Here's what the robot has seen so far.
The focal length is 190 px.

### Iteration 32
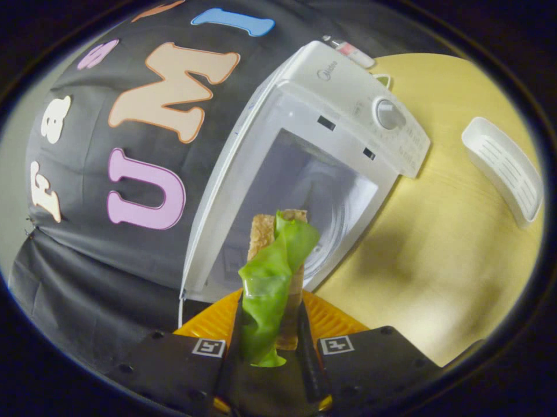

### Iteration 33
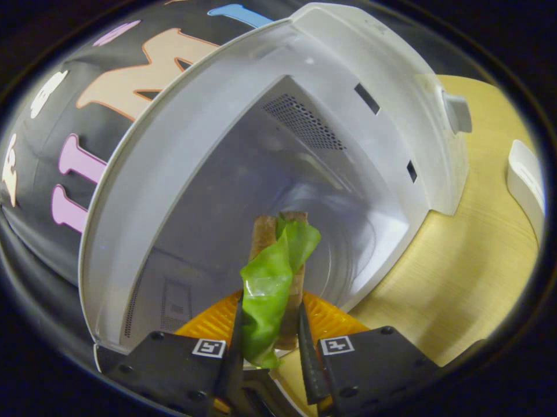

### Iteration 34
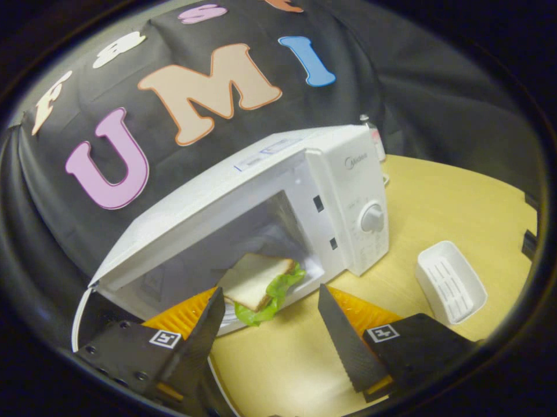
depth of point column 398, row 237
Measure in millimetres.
In camera coordinates, point column 398, row 237 has a depth of 307 mm.

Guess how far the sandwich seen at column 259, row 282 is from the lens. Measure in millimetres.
The range from the camera to the sandwich seen at column 259, row 282 is 256 mm.

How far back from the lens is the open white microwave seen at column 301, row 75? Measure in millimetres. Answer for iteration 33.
The distance between the camera and the open white microwave seen at column 301, row 75 comes out to 67 mm.

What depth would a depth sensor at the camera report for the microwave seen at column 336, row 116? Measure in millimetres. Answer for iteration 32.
The microwave seen at column 336, row 116 sits 167 mm from the camera.

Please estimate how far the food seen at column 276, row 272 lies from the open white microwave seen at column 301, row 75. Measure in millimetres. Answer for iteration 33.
The estimated distance from the open white microwave seen at column 301, row 75 to the food seen at column 276, row 272 is 115 mm.

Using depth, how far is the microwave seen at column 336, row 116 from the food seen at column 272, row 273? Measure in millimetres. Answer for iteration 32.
From the microwave seen at column 336, row 116 to the food seen at column 272, row 273 it is 179 mm.

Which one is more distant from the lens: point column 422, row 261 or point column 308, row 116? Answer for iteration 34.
Of point column 422, row 261 and point column 308, row 116, the one farther from the camera is point column 308, row 116.

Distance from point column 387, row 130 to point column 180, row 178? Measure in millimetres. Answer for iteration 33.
distance from point column 180, row 178 to point column 387, row 130 is roughly 125 mm

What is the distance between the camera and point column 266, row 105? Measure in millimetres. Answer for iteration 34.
Seen from the camera, point column 266, row 105 lies at a depth of 473 mm.

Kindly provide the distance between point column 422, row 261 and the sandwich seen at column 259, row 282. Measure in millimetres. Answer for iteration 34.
Between point column 422, row 261 and the sandwich seen at column 259, row 282, the distance is 255 mm.

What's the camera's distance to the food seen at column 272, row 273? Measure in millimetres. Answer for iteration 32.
The food seen at column 272, row 273 is at a depth of 95 mm.

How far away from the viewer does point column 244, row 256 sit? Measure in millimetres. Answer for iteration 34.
The distance from the camera to point column 244, row 256 is 332 mm.

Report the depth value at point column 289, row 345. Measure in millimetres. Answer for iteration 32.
The range from the camera to point column 289, row 345 is 90 mm.

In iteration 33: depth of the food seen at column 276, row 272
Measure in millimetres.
The estimated depth of the food seen at column 276, row 272 from the camera is 92 mm.

